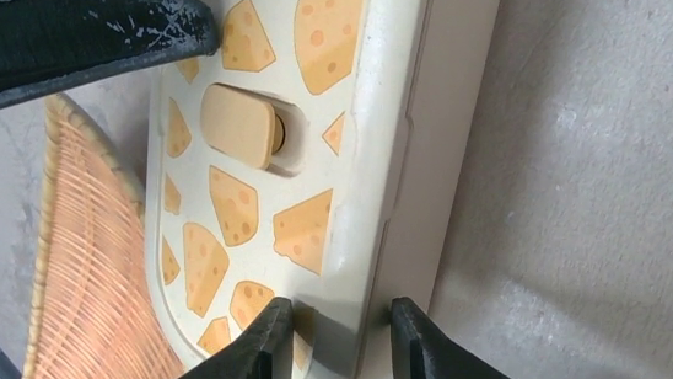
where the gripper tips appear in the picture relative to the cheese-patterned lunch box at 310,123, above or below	below
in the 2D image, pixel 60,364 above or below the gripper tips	below
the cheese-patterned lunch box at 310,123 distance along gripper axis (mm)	31
